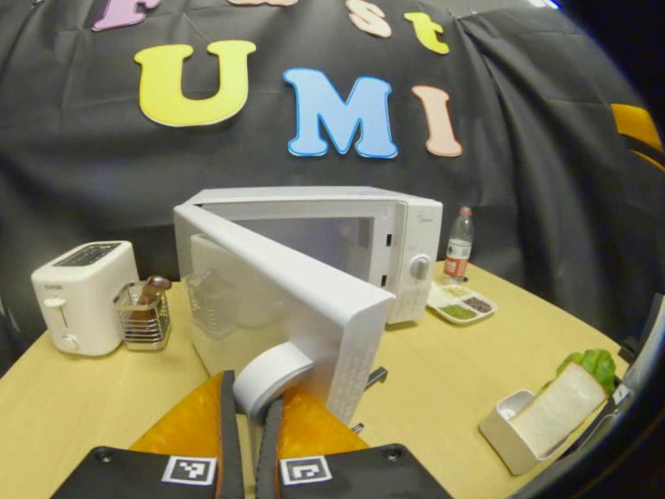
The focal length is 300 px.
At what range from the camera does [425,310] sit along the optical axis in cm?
66.4

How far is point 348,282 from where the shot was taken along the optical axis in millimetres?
141

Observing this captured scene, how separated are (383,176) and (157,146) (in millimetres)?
701

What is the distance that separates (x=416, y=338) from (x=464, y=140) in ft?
3.09

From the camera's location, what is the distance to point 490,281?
86.1 centimetres

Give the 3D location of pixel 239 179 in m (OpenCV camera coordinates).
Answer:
(-0.249, -0.224, 0.751)

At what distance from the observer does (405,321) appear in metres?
0.61

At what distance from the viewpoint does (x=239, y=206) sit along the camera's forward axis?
39.2cm

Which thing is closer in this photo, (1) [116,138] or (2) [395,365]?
(2) [395,365]

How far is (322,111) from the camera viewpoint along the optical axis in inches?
31.35

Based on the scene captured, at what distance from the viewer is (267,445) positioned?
8.1cm

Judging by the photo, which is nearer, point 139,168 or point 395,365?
point 395,365

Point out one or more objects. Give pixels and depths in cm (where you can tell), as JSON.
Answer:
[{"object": "bottle", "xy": [459, 245], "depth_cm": 78.1}, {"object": "divided dish", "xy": [460, 303], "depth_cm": 68.7}, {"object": "wire basket", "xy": [143, 317]}, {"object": "microwave", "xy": [353, 241], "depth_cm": 56.6}, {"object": "toaster", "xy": [83, 295], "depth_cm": 32.5}, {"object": "worktop", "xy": [63, 406], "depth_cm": 22.4}]

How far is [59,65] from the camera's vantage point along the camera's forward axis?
1.307 ft

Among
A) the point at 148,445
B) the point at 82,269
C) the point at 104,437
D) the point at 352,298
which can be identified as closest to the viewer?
the point at 148,445

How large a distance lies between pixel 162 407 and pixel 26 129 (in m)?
0.91

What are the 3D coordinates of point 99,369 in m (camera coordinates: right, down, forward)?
(-0.375, 0.244, 0.333)

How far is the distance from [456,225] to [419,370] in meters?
0.50
